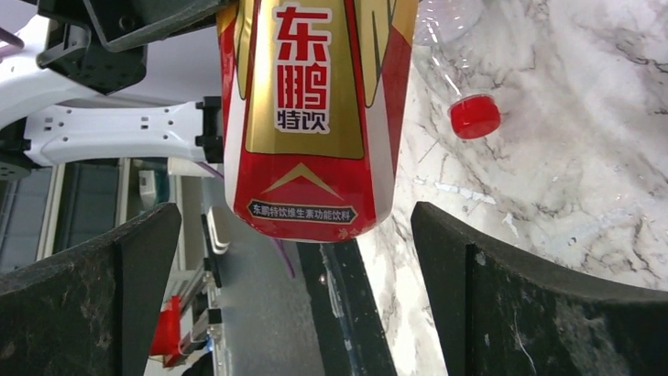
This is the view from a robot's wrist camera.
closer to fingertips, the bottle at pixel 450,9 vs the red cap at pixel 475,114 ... the red cap
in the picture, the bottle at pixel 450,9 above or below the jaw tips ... above
